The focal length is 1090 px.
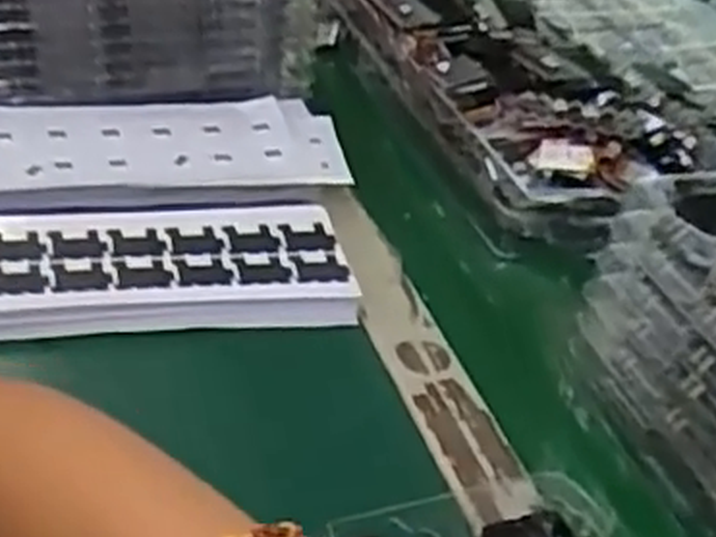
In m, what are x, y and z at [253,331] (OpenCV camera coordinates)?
(-0.056, 0.034, 0.578)

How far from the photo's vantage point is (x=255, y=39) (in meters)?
0.74

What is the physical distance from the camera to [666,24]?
3.225 ft

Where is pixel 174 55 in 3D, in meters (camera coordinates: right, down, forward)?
(-0.122, -0.142, 0.718)

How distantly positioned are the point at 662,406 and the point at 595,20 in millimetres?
520

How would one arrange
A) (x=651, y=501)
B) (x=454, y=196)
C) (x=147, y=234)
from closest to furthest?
1. (x=651, y=501)
2. (x=147, y=234)
3. (x=454, y=196)

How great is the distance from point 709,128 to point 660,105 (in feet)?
0.12

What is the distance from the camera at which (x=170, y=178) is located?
2.177 feet

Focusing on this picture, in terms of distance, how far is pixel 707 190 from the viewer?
55.4cm

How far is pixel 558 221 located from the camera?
2.274 ft

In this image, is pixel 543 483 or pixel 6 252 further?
pixel 6 252

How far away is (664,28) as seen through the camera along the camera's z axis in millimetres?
980

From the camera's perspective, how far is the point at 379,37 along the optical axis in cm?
89.6

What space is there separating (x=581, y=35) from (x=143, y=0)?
42.8 cm

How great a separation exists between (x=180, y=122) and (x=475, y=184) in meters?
0.20

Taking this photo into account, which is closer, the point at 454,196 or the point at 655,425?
the point at 655,425

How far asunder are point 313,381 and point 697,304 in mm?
195

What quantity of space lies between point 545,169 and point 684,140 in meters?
0.10

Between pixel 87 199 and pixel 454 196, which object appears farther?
pixel 454 196

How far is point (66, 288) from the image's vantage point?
1.826 feet

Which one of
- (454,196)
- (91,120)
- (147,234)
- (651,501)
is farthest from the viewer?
(454,196)

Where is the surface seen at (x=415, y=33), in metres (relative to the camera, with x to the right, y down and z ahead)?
(0.044, -0.181, 0.848)

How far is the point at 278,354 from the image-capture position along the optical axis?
22.68 inches
